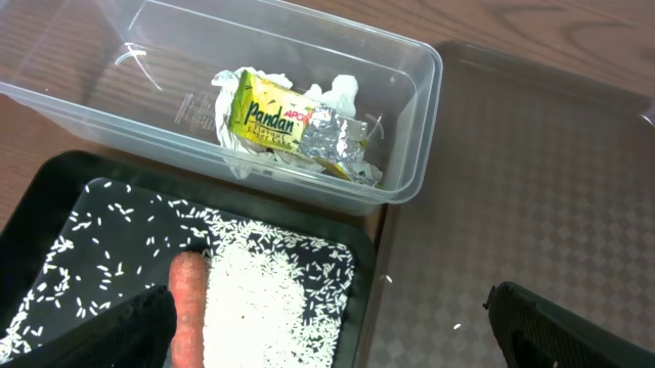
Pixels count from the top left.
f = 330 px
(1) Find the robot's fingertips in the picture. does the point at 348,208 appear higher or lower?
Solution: higher
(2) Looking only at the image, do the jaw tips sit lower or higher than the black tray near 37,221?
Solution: lower
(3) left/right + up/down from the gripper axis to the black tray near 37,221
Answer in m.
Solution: 0.229 left / 0.067 down
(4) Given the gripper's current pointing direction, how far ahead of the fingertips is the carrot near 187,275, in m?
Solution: 0.125
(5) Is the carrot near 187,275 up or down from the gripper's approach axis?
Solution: down
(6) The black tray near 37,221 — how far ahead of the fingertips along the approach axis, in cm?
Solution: 14.7
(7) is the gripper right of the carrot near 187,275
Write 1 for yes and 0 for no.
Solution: 1
